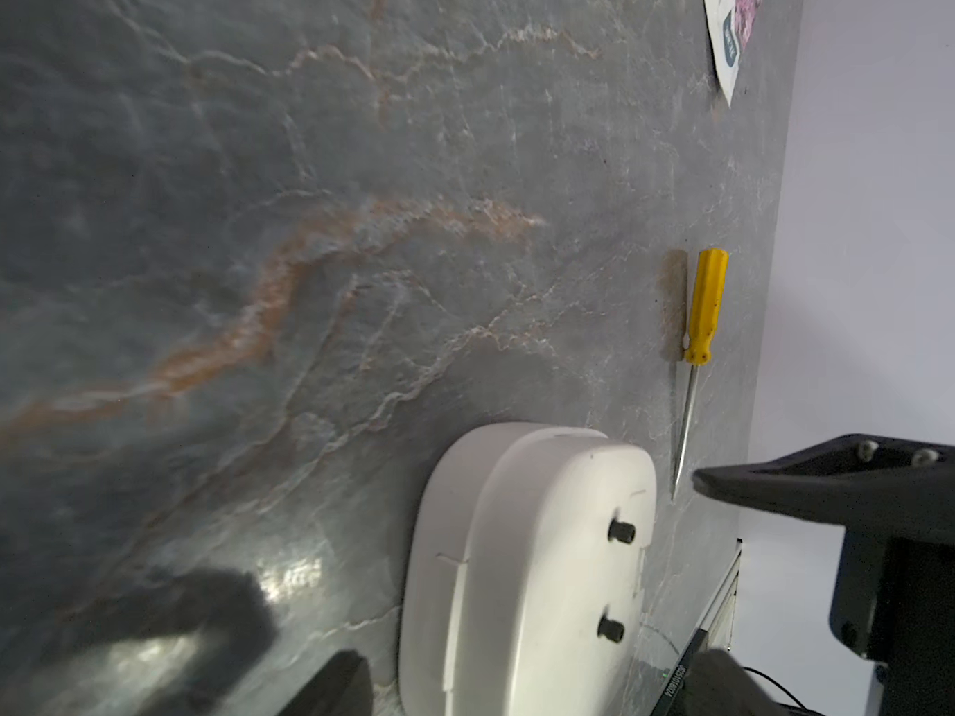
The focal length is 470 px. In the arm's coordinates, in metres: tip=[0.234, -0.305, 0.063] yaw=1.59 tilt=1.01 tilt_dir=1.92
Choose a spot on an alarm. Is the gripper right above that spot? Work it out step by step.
Alarm: at (528, 612)
Spot straight below the gripper: (373, 600)
Offset right in the picture ≈ 0.012 m
Offset up in the picture ≈ 0.004 m
Picture right, in the arm's axes = (cos(yaw), sin(yaw)) = (cos(1.59), sin(1.59)) = (-0.019, 1.000)
Picture up, in the arm's axes = (-sin(yaw), cos(yaw)) = (-1.000, -0.019)
Move = offset right × picture right + offset up × picture up = 0.012 × (-0.019, 1.000) + 0.004 × (-1.000, -0.019) = (-0.004, 0.012) m
Target = tip + move = (0.234, -0.305) + (-0.004, 0.012) = (0.230, -0.293) m
Length of the move = √((-0.004)² + 0.012²) = 0.013 m
Lined up (within 0.02 m)? 0.013 < 0.02, so yes
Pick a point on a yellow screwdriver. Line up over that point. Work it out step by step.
Yellow screwdriver: at (705, 302)
Spot straight below the gripper: (373, 600)
Offset right in the picture ≈ 0.242 m
Offset up in the picture ≈ 0.073 m
Picture right, in the arm's axes = (cos(yaw), sin(yaw)) = (cos(1.59), sin(1.59)) = (-0.019, 1.000)
Picture up, in the arm's axes = (-sin(yaw), cos(yaw)) = (-1.000, -0.019)
Move = offset right × picture right + offset up × picture up = 0.242 × (-0.019, 1.000) + 0.073 × (-1.000, -0.019) = (-0.078, 0.241) m
Target = tip + move = (0.234, -0.305) + (-0.078, 0.241) = (0.156, -0.064) m
Length of the move = √((-0.078)² + 0.241²) = 0.253 m
Lined up before the move (within 0.02 m)? 0.253 ≥ 0.02, so no
